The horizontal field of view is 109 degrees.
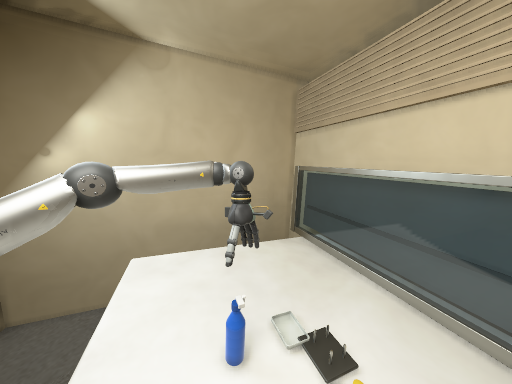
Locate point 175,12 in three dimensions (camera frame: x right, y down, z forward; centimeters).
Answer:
(-54.0, -120.4, 122.6)

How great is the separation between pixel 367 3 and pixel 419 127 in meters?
0.808

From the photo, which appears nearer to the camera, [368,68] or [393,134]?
[393,134]

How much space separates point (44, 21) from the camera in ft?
4.260

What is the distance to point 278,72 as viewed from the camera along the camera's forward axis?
196.6 cm

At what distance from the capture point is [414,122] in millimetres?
1073

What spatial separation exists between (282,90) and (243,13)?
91.6 cm

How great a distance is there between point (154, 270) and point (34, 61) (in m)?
1.726

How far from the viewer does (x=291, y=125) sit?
2.153 m

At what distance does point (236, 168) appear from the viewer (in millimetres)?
511

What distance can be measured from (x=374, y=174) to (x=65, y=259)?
2461mm

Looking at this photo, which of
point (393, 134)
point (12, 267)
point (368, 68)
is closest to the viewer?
point (393, 134)

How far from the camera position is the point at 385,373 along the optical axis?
602 mm

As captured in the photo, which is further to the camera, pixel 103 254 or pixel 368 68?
pixel 103 254

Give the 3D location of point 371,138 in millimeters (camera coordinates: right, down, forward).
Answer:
(832, -385, 1317)

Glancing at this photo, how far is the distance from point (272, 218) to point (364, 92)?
59.84 inches

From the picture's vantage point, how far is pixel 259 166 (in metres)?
2.085

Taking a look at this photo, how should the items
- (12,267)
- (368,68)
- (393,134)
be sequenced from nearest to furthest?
(393,134), (368,68), (12,267)

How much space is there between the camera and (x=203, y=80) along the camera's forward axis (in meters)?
1.733

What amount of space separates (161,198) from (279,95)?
5.437ft

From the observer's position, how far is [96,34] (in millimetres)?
1409

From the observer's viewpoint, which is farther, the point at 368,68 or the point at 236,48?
the point at 236,48

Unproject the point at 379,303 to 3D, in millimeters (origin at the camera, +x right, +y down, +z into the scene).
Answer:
(617, 557, 914)
